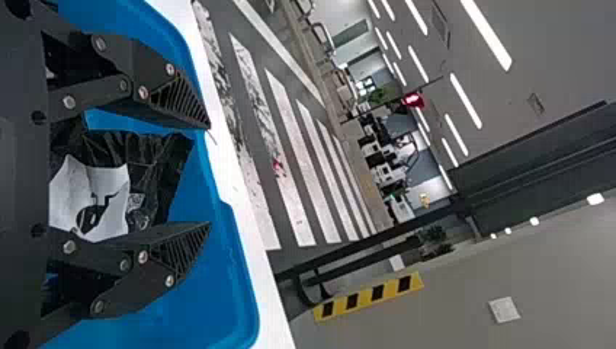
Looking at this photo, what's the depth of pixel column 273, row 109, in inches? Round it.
138 inches
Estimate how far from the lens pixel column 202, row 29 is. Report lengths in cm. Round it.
261 centimeters
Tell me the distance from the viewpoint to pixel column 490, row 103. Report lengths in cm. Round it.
507 centimeters
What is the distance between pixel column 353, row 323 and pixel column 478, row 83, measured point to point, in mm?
4650 millimeters
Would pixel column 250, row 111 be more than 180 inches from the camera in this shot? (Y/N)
N
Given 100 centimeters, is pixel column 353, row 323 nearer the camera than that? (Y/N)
N
